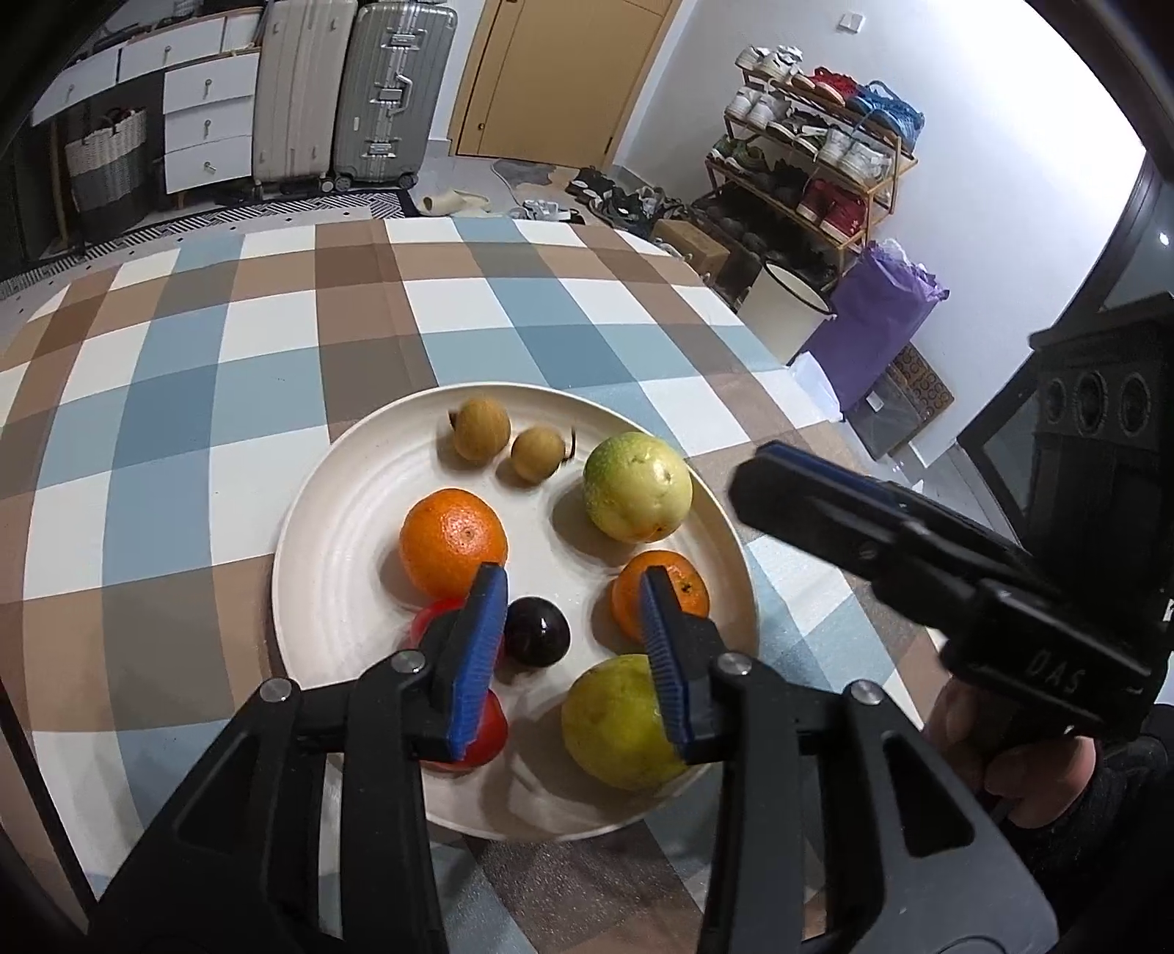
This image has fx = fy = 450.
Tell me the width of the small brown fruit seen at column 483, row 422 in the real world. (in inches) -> 1.3
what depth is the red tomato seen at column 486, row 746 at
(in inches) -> 5.7
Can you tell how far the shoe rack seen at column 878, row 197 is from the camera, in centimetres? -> 128.3
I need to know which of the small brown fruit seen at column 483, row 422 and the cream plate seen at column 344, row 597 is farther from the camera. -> small brown fruit
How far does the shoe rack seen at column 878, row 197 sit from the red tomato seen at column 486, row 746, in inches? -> 81.2
